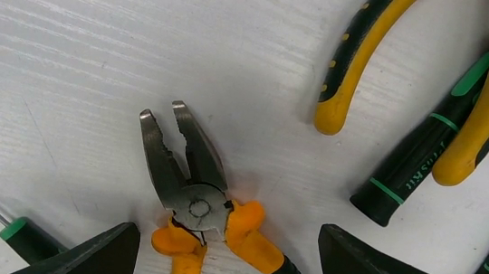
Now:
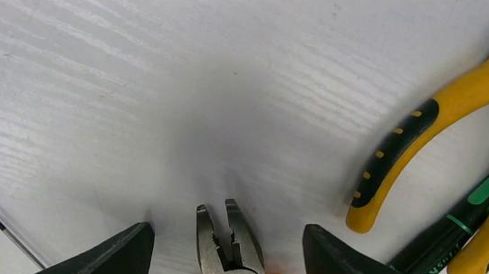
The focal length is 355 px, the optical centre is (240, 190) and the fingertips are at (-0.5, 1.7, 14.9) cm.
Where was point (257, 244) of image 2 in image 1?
[217, 156]
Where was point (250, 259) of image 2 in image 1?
[209, 172]
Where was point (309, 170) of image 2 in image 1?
[267, 66]
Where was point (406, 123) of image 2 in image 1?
out of view
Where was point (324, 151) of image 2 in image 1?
[282, 41]
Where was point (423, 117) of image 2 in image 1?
out of view
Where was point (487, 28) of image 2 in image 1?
out of view
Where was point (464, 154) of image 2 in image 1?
[443, 39]
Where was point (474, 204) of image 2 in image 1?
[458, 96]
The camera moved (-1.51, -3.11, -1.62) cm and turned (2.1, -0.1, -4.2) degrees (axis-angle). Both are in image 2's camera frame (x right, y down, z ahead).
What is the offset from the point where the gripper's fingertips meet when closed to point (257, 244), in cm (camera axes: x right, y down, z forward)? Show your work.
Same point in image 1: (217, 156)
Lens distortion: small
Without the rotation = (217, 156) rotated by (-2.1, 0.1, 4.2) degrees = (220, 168)
Parallax in y = 168 − 244 = -76 px
Pixels from centre = 168 − 190 = -22 px
Depth = (focal length × move down − pixels from centre × move ahead) ÷ parallax = (355 × (-3.11) − (-22) × (-1.62)) ÷ (-76) = (-1104.05 − 35.64) ÷ (-76) = -1139.69 ÷ (-76) = 15.0 cm
Right of the camera = (x − centre x) × depth ÷ focal length = (257 − 240) × 15.0 ÷ 355 = 0.7 cm
Down from the camera = (y − centre y) × depth ÷ focal length = (244 − 190) × 15.0 ÷ 355 = 2.3 cm
Offset = (right, down, depth) − fingertips = (0.7, 2.3, 15.0) − (-0.5, 1.7, 14.9) = (1.2, 0.6, 0.1) cm
Would the fingertips close on that exact spot? yes
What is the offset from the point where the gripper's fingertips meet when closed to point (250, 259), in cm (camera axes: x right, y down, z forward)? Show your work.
Same point in image 1: (209, 172)
Lens distortion: small
Without the rotation = (209, 172) rotated by (-2.1, 0.1, 4.2) degrees = (211, 183)
Parallax in y = 183 − 259 = -76 px
Pixels from centre = 183 − 190 = -7 px
Depth = (focal length × move down − pixels from centre × move ahead) ÷ parallax = (355 × (-3.11) − (-7) × (-1.62)) ÷ (-76) = (-1104.05 − 11.34) ÷ (-76) = -1115.39 ÷ (-76) = 14.7 cm
Right of the camera = (x − centre x) × depth ÷ focal length = (250 − 240) × 14.7 ÷ 355 = 0.4 cm
Down from the camera = (y − centre y) × depth ÷ focal length = (259 − 190) × 14.7 ÷ 355 = 2.9 cm
Offset = (right, down, depth) − fingertips = (0.4, 2.9, 14.7) − (-0.5, 1.7, 14.9) = (0.9, 1.2, -0.2) cm
Would the fingertips close on that exact spot? yes
